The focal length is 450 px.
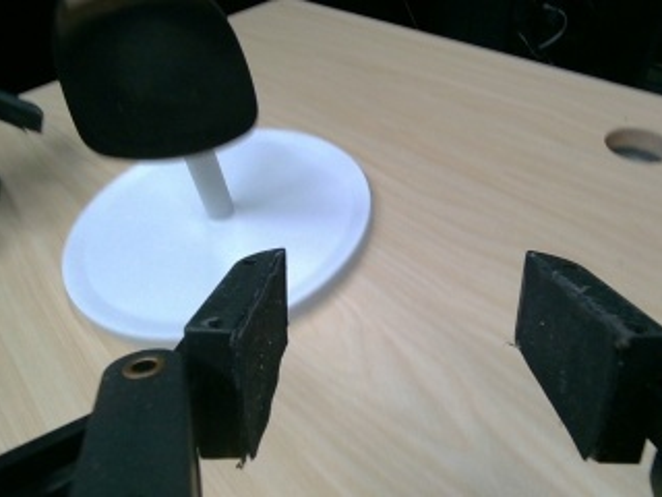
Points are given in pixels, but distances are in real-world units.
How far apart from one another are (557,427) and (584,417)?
0.470 ft

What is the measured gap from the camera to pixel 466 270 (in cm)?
26.5

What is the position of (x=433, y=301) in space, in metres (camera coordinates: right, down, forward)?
(0.059, 0.030, 0.253)

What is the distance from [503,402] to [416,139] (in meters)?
0.227

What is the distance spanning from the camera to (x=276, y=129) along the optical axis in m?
0.389

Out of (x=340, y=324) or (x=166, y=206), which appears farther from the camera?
(x=166, y=206)

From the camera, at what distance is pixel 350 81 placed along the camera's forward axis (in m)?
0.452

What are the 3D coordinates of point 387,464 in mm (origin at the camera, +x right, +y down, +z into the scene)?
(25, 95, 196)

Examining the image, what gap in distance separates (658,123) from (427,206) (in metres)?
0.207

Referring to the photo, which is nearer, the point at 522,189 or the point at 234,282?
the point at 234,282

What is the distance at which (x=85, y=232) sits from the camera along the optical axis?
1.066ft

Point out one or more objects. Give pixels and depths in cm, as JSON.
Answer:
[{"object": "bench", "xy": [640, 145], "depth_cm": 33.4}, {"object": "dark spatula blade", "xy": [154, 79], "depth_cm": 22.1}]

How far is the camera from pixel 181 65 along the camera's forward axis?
22.1cm

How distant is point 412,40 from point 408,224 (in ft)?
0.994

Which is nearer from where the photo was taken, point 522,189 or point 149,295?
point 149,295

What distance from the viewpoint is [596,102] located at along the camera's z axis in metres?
0.369

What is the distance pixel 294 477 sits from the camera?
199 mm

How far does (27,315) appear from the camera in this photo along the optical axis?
0.292 meters
